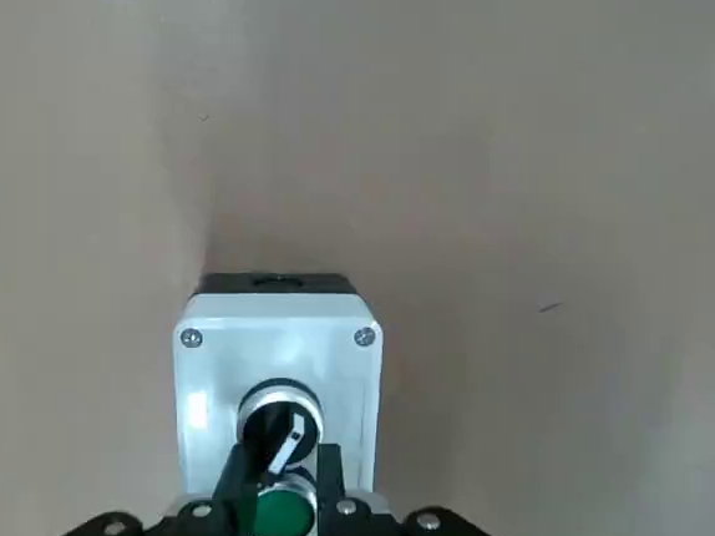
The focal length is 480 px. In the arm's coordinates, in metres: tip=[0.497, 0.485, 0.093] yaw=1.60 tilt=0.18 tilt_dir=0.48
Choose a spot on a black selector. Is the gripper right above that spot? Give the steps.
Black selector: at (282, 431)
Going straight down, the gripper lands at: (291, 460)
Error right in the picture ~ -0.003 m
Error up in the picture ~ 0.012 m
Picture right, in the arm's axes = (cos(yaw), sin(yaw)) = (cos(1.60), sin(1.60)) = (-0.029, 1.000)
Picture up, in the arm's axes = (-sin(yaw), cos(yaw)) = (-1.000, -0.029)
Move = error right * picture right + error up * picture up = -0.003 * (-0.029, 1.000) + 0.012 * (-1.000, -0.029) = (-0.012, -0.003) m
New position = tip + move = (0.497, 0.485) + (-0.012, -0.003) = (0.485, 0.482) m
Length of the move = sqrt((-0.012)**2 + (-0.003)**2) = 0.012 m
Lined up (within 0.02 m)? 0.012 < 0.02, so yes
